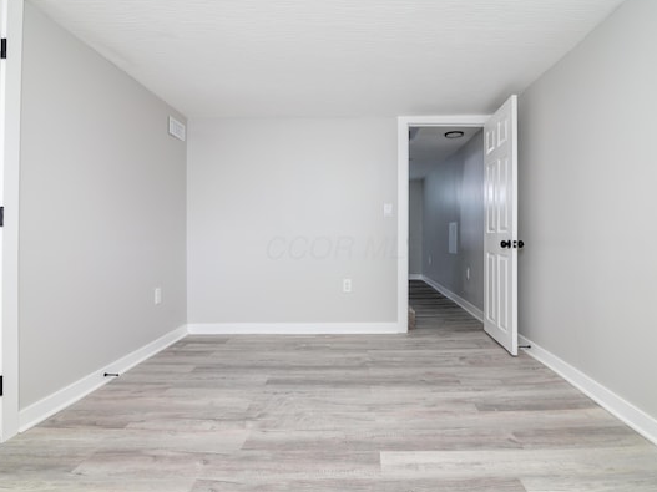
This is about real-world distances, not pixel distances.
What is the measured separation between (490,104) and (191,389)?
3175 mm

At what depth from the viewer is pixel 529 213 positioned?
2730 millimetres

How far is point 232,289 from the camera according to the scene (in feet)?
11.6

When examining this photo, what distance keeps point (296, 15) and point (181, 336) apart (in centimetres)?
281

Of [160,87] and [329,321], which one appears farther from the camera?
[329,321]

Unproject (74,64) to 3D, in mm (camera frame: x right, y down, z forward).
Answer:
(-1440, -1035, 2118)

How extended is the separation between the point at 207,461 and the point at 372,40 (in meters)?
2.27

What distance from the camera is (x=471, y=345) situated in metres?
2.98

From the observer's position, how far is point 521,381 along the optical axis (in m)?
2.21

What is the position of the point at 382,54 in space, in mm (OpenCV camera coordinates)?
(338, -1193, 2221)

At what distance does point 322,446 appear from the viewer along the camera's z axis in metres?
1.57

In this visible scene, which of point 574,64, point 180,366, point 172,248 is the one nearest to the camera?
point 574,64

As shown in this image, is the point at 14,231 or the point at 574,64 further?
the point at 574,64

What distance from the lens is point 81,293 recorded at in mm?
2172

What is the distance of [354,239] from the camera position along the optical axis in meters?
3.47

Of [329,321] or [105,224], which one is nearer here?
[105,224]

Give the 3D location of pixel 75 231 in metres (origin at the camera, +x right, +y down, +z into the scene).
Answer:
(-1.45, -0.09, 2.13)

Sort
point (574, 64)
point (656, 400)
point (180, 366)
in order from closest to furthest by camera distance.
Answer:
point (656, 400), point (574, 64), point (180, 366)

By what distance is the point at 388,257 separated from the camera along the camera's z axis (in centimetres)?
344

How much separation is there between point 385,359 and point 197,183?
238 centimetres

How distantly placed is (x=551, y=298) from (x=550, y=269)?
20cm

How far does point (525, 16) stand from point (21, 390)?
123 inches

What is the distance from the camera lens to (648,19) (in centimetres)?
157
